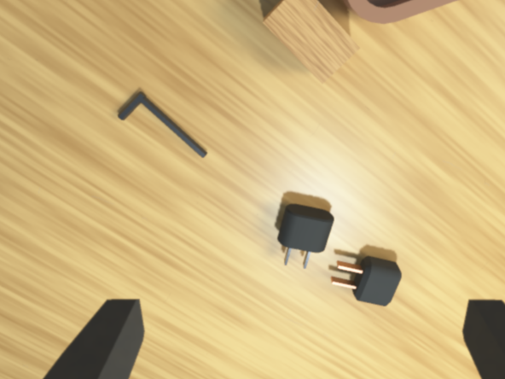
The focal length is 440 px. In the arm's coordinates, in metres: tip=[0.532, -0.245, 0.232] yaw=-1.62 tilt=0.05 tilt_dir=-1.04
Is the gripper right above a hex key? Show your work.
Hex key: pixel (162, 118)
Spot straight below the gripper: (284, 128)
Error right in the image ≈ -0.070 m
Error up in the image ≈ 0.009 m
Image right, in the arm's axes = (cos(yaw), sin(yaw)) = (cos(-1.62), sin(-1.62)) = (-0.049, -0.999)
Image up, in the arm's axes = (-sin(yaw), cos(yaw)) = (0.999, -0.049)
Move = error right · image right + error up · image up = -0.070 · (-0.049, -0.999) + 0.009 · (0.999, -0.049) = (0.012, 0.069) m
Goal = tip + move = (0.532, -0.245) + (0.012, 0.069) = (0.544, -0.176) m
Distance to move = √(0.012² + 0.069²) = 0.070 m
Lined up (within 0.02 m)? 0.070 ≥ 0.02, so no
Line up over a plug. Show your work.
Plug: pixel (304, 230)
Spot straight below the gripper: (284, 128)
Error right in the image ≈ 0.012 m
Error up in the image ≈ -0.059 m
Image right, in the arm's axes = (cos(yaw), sin(yaw)) = (cos(-1.62), sin(-1.62)) = (-0.049, -0.999)
Image up, in the arm's axes = (-sin(yaw), cos(yaw)) = (0.999, -0.049)
Move = error right · image right + error up · image up = 0.012 · (-0.049, -0.999) + (-0.059) · (0.999, -0.049) = (-0.060, -0.009) m
Goal = tip + move = (0.532, -0.245) + (-0.060, -0.009) = (0.472, -0.254) m
Distance to move = √((-0.060)² + (-0.009)²) = 0.061 m
Lined up before the move (within 0.02 m)? 0.061 ≥ 0.02, so no
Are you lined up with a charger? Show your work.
Charger: pixel (372, 280)
Spot straight below the gripper: (284, 128)
Error right in the image ≈ 0.056 m
Error up in the image ≈ -0.097 m
Image right, in the arm's axes = (cos(yaw), sin(yaw)) = (cos(-1.62), sin(-1.62)) = (-0.049, -0.999)
Image up, in the arm's axes = (-sin(yaw), cos(yaw)) = (0.999, -0.049)
Move = error right · image right + error up · image up = 0.056 · (-0.049, -0.999) + (-0.097) · (0.999, -0.049) = (-0.100, -0.051) m
Goal = tip + move = (0.532, -0.245) + (-0.100, -0.051) = (0.432, -0.296) m
Distance to move = √((-0.100)² + (-0.051)²) = 0.112 m
Lined up (within 0.02 m)? 0.112 ≥ 0.02, so no
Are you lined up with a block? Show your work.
Block: pixel (310, 32)
Spot straight below the gripper: (284, 128)
Error right in the image ≈ 0.012 m
Error up in the image ≈ 0.058 m
Image right, in the arm's axes = (cos(yaw), sin(yaw)) = (cos(-1.62), sin(-1.62)) = (-0.049, -0.999)
Image up, in the arm's axes = (-sin(yaw), cos(yaw)) = (0.999, -0.049)
Move = error right · image right + error up · image up = 0.012 · (-0.049, -0.999) + 0.058 · (0.999, -0.049) = (0.057, -0.015) m
Goal = tip + move = (0.532, -0.245) + (0.057, -0.015) = (0.589, -0.260) m
Distance to move = √(0.057² + (-0.015)²) = 0.059 m
Lined up (within 0.02 m)? 0.059 ≥ 0.02, so no
